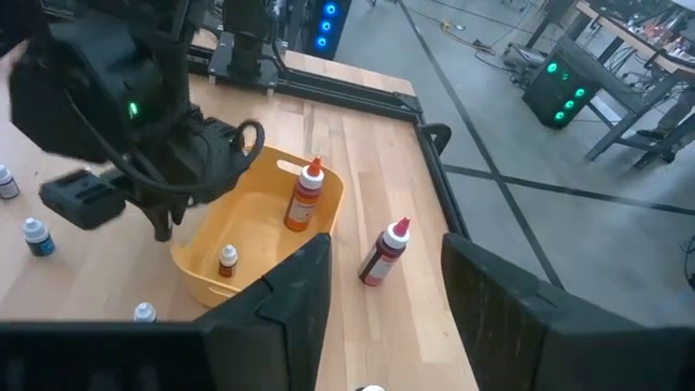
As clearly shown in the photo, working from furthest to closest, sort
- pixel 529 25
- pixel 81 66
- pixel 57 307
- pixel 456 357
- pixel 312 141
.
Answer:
pixel 529 25
pixel 312 141
pixel 456 357
pixel 57 307
pixel 81 66

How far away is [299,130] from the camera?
2.091ft

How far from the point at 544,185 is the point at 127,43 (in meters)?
2.703

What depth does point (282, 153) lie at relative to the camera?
1.516ft

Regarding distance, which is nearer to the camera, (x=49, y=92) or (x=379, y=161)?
(x=49, y=92)

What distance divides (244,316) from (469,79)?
382.0cm

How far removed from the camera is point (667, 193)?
9.403ft

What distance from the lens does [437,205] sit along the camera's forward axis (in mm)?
614

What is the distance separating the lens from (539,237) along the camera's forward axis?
202.2cm

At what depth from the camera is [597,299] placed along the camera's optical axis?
1.805 m

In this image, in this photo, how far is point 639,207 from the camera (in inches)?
101.89

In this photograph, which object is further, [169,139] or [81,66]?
[169,139]

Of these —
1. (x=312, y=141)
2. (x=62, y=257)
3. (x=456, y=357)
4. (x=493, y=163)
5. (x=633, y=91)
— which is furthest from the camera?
(x=633, y=91)

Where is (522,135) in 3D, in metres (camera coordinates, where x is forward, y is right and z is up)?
(2.932, 1.475, 0.488)

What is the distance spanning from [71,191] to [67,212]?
1.5 centimetres

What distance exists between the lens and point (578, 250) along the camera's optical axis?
2038 mm

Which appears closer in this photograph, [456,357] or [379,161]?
[456,357]

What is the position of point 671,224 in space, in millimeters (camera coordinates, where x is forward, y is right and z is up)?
(2547, 2369, -222)

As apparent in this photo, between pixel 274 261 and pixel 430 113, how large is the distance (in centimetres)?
249.5

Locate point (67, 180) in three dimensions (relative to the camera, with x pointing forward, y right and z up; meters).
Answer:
(0.268, -0.213, 0.010)

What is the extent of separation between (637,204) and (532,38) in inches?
106.96

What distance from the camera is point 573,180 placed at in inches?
103.25

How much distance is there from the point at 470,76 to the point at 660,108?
6.118ft
